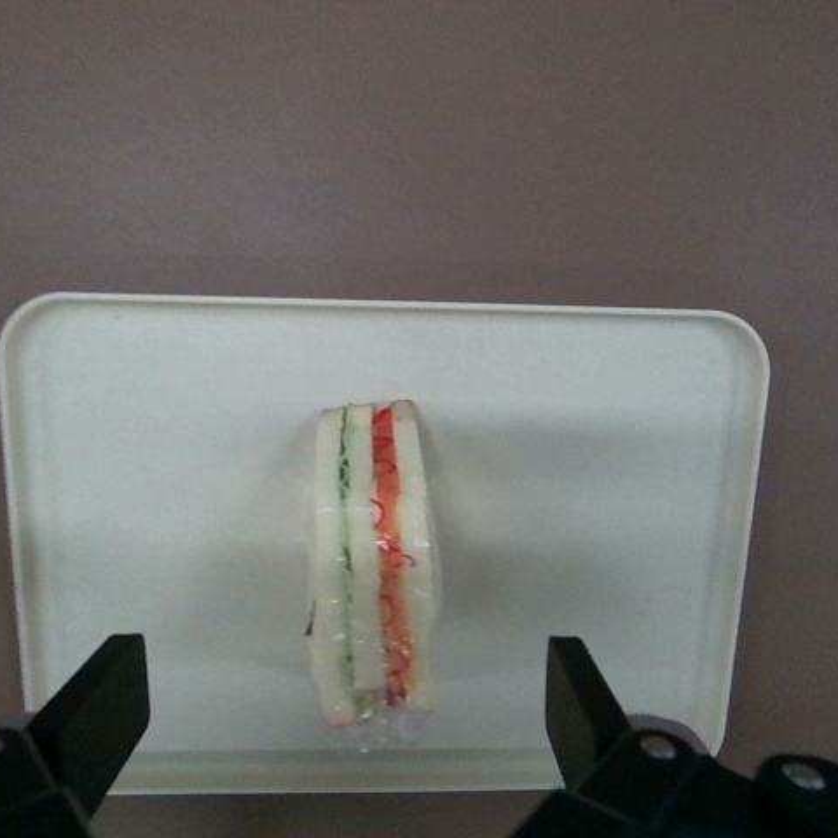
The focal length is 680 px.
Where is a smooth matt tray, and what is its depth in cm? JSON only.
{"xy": [152, 454], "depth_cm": 34.1}
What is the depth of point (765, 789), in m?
0.094
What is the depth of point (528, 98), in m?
0.321
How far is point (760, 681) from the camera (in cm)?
38.1
